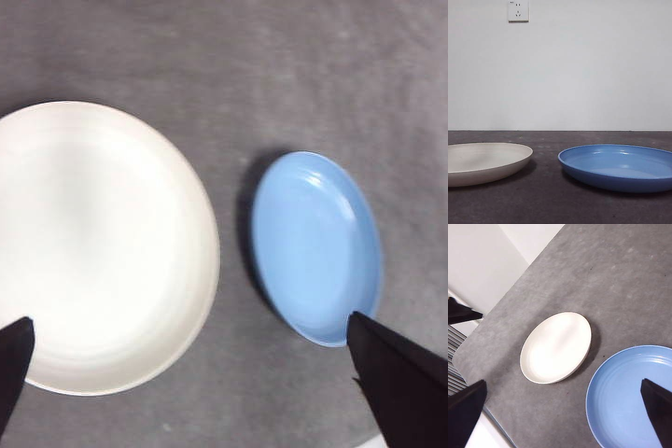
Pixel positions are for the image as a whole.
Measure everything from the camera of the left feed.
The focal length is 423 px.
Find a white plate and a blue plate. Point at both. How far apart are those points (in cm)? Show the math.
White plate: pixel (77, 245), depth ≈ 31.2 cm
Blue plate: pixel (315, 247), depth ≈ 45.3 cm
Offset in the image plane ≈ 21.5 cm
Depth offset = 45.3 − 31.2 = 14.1 cm
Distance = √(offset in the image plane² + depth offset²) = √(21.5² + 14.1²) = 25.7 cm
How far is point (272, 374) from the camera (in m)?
0.40
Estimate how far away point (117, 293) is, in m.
0.32
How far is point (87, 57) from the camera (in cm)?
35.0
